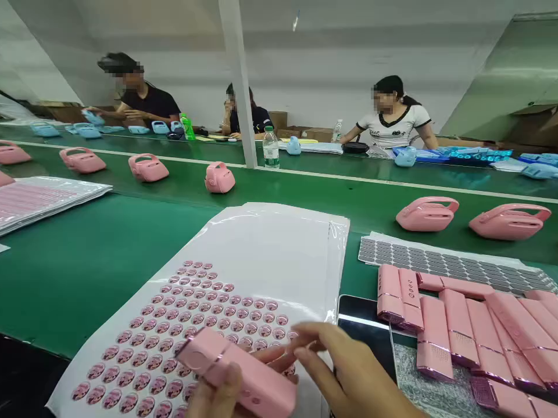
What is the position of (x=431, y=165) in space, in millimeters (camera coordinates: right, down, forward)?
(920, -348, 1022)

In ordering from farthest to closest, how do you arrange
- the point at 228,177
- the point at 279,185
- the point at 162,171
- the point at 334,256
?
the point at 279,185, the point at 162,171, the point at 228,177, the point at 334,256

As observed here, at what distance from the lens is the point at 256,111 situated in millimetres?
1410

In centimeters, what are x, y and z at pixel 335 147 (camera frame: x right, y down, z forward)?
(35.7, -51.4, 112.5)

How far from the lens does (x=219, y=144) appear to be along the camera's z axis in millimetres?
1345

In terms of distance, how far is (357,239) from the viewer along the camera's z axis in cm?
41.2

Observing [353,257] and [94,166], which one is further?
[94,166]

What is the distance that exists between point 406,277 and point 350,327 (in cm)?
15.0

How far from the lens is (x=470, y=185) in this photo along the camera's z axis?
907 mm

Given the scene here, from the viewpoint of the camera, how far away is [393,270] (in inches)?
12.35

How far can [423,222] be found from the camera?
0.408m

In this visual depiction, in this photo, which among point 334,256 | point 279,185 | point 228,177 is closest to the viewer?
point 334,256

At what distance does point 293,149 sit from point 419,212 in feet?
2.570

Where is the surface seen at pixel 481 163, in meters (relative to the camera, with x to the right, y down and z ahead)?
(1.201, -0.356, 0.979)

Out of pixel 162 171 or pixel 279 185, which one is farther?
pixel 279 185

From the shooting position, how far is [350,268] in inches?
13.79

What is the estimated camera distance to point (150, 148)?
66.71 inches

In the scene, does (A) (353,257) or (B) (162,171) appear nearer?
(A) (353,257)

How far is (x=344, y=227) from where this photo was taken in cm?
44.7

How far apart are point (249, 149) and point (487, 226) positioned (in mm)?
837

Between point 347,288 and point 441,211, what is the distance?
33.0 centimetres

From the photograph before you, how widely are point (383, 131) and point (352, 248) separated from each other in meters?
1.400

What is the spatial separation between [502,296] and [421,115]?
151.7 cm
